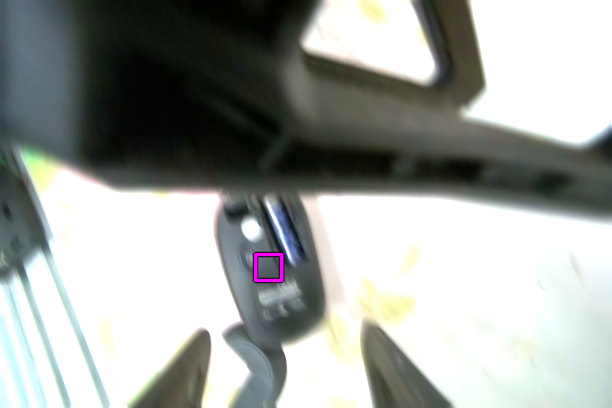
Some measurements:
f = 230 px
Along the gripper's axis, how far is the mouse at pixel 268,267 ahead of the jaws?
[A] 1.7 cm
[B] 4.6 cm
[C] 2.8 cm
B
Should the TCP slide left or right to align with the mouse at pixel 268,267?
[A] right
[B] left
B
